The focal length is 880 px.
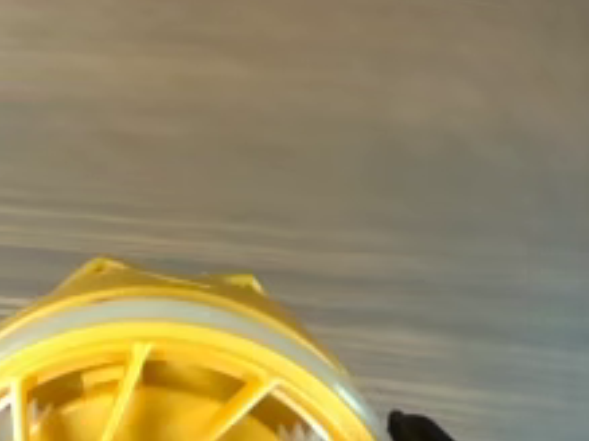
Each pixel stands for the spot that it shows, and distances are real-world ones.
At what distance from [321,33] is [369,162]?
37 millimetres

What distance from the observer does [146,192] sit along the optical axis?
0.751ft

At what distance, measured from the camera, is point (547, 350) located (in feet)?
0.823

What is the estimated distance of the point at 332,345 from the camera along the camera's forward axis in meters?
0.241

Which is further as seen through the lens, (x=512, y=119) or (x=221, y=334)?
(x=512, y=119)

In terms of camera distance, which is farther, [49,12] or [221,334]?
[49,12]

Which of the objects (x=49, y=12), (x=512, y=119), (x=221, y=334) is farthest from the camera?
(x=512, y=119)

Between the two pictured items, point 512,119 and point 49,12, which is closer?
point 49,12

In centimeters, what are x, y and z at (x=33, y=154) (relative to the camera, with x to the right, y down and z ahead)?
(-6.9, -1.7, 22.3)

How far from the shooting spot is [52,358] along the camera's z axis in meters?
0.079

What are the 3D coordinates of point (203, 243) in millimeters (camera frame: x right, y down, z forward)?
(-25, 6, 233)

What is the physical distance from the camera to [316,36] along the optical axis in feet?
0.764

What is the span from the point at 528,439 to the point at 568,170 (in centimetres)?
7.3

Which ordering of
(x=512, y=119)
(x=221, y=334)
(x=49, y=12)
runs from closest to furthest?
(x=221, y=334), (x=49, y=12), (x=512, y=119)

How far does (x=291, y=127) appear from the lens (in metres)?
0.234

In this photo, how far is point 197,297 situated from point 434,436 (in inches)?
1.05

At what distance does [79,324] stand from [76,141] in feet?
0.501

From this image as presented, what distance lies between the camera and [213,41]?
22.8cm

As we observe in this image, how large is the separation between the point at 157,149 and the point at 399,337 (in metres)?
0.082

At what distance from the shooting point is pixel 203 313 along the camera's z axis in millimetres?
83

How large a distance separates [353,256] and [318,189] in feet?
0.066

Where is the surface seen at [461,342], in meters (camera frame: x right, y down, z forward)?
(0.043, 0.032, 0.247)

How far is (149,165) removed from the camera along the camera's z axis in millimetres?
228
